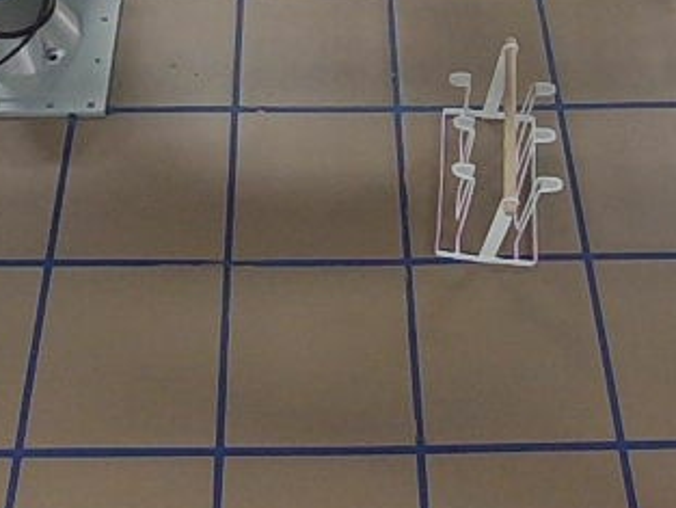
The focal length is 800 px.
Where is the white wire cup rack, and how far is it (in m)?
(484, 193), 1.105 m
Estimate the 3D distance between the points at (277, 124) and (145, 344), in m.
0.363
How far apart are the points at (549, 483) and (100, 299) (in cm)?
59.5
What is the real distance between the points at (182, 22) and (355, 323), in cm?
55.2
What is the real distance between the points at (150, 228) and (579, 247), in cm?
58.2
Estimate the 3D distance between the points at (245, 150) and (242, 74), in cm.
13.3
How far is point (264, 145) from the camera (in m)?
1.150
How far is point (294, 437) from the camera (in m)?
0.953
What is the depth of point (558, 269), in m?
1.054
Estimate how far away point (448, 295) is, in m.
1.038
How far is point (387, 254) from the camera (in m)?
1.066
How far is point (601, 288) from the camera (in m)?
1.040
